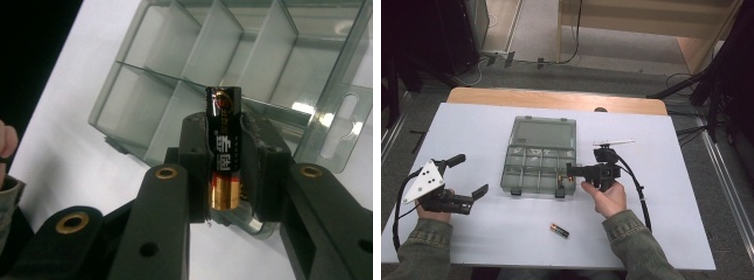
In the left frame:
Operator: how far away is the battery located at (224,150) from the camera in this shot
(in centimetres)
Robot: It's about 9.7 centimetres away.
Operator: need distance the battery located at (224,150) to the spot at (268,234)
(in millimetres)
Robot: Looks like 55 millimetres.
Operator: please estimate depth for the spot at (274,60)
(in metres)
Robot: That's 0.164 metres.
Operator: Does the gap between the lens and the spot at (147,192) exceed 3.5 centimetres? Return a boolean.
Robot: True
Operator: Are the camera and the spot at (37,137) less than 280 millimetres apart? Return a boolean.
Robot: False
